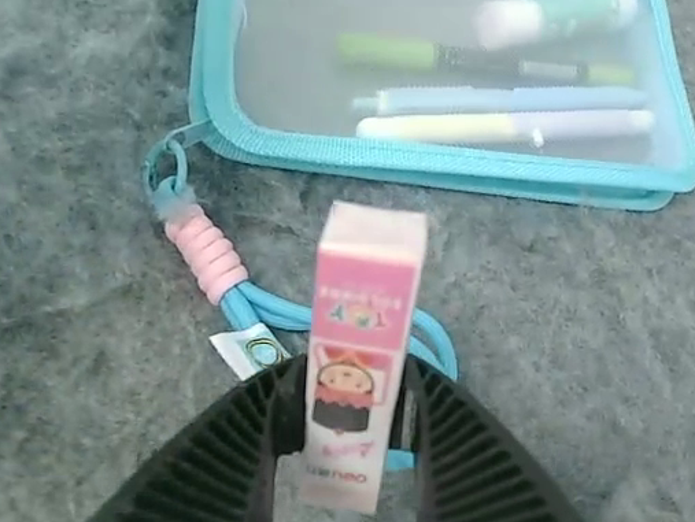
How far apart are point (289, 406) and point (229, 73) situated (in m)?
0.155

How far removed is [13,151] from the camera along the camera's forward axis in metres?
0.212

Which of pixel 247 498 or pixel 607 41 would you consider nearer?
pixel 247 498

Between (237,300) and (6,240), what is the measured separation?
0.237 feet

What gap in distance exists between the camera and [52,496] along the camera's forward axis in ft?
0.568

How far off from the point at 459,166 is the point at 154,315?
12.2 centimetres

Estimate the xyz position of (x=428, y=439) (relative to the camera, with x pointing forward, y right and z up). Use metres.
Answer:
(0.102, 0.014, -0.030)

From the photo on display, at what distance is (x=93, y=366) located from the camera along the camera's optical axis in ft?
0.621

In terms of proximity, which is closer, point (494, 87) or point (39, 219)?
point (39, 219)

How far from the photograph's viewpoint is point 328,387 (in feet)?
0.374

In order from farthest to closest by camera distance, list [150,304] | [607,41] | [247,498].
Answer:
[607,41] → [150,304] → [247,498]

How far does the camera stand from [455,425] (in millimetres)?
105

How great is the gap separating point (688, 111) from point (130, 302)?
0.851 feet

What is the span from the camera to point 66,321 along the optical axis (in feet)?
0.633

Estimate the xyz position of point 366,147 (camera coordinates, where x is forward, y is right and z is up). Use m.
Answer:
(0.231, 0.007, 0.042)

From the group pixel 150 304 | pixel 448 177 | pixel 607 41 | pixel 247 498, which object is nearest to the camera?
pixel 247 498

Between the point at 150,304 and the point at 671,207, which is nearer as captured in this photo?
the point at 150,304

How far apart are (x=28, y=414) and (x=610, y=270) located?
0.210 m

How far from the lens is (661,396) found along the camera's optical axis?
225mm

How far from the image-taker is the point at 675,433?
0.719ft

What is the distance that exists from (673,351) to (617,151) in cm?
9.4

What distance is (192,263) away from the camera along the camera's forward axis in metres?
0.207

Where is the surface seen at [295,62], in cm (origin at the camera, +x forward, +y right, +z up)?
(25.4, -2.1, 8.0)
